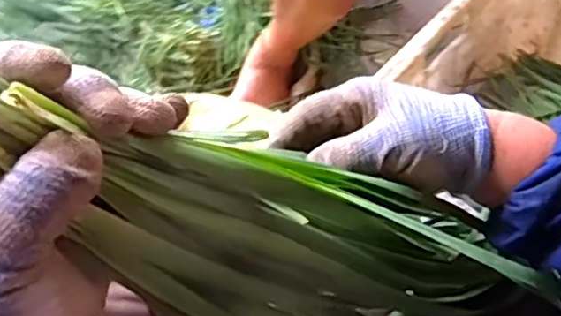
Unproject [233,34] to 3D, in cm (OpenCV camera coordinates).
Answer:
(-8.6, -23.7, 112.5)

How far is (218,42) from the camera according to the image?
3.693 ft

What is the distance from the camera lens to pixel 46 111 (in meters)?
0.222

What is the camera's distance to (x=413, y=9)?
122.6 centimetres

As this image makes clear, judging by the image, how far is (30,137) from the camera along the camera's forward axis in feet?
0.766

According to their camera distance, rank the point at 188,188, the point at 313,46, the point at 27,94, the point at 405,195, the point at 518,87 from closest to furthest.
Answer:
the point at 27,94, the point at 188,188, the point at 405,195, the point at 518,87, the point at 313,46

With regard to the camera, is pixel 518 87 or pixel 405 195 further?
pixel 518 87

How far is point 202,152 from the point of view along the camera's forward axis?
0.265 m

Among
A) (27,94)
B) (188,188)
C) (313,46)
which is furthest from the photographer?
(313,46)

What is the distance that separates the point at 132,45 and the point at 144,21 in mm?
52

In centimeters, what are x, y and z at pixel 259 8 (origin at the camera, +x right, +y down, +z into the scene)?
(-3.8, -28.6, 111.1)

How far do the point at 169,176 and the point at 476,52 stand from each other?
2.175ft

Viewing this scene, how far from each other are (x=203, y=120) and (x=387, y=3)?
55.9cm

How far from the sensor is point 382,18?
1209 millimetres

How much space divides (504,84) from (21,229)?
0.738 metres

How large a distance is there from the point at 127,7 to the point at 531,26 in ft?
2.427

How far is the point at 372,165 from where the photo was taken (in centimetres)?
34.7

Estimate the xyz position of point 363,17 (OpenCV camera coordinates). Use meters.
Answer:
(0.175, -0.297, 1.205)

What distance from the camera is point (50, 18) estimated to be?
1.122 m

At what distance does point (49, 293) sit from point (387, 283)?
167 millimetres

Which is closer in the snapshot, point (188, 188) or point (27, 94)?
point (27, 94)

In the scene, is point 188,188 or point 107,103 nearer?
point 107,103

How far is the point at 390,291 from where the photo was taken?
32.0 cm
